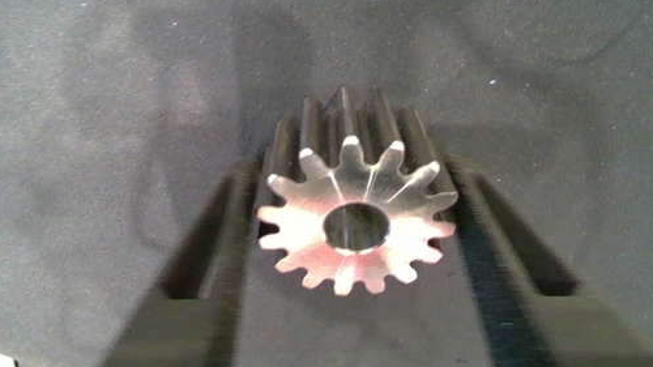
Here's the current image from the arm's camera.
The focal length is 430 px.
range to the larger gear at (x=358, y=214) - 10.4 cm.
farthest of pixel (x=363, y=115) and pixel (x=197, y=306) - Pixel (x=363, y=115).
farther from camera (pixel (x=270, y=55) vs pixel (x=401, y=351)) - Pixel (x=401, y=351).
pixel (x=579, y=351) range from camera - 6.6 cm.
